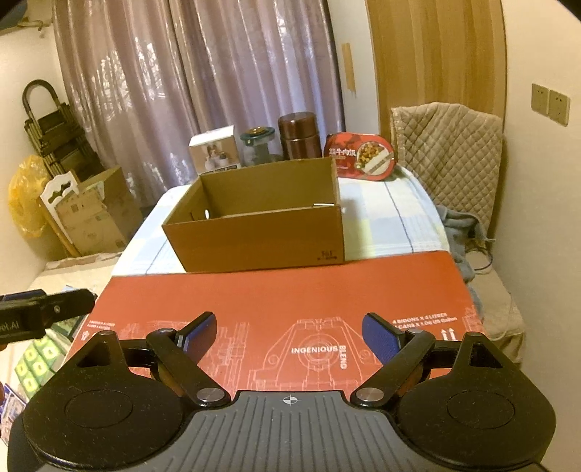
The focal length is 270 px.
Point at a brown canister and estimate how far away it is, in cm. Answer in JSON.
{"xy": [299, 135], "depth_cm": 68.3}
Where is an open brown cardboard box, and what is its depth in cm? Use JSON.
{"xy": [261, 232], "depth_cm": 46.2}
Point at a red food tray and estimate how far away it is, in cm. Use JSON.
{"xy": [361, 155], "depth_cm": 69.4}
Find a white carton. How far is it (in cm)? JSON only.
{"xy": [214, 149], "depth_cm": 69.5}
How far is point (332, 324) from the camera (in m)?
0.405
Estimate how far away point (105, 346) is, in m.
0.069
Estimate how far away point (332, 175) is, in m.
0.557
